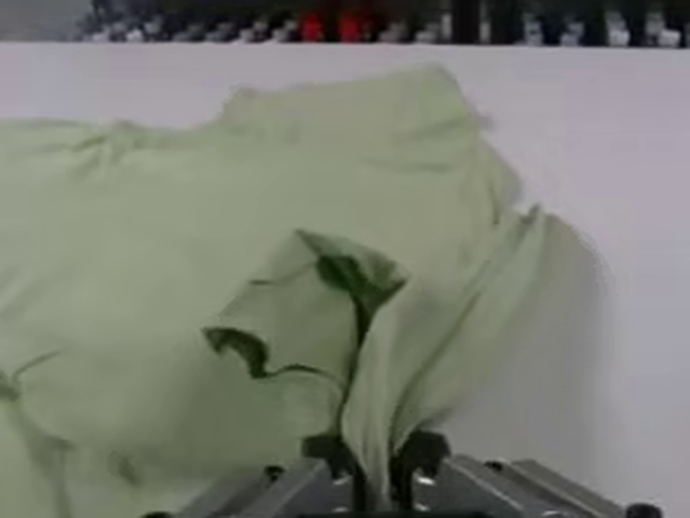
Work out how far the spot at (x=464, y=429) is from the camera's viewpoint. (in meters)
0.276
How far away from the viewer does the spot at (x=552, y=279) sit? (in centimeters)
35.0
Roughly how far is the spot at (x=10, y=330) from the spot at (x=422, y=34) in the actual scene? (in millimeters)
1209
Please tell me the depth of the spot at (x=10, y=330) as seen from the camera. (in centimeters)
34.9
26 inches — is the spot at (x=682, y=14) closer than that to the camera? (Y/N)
N
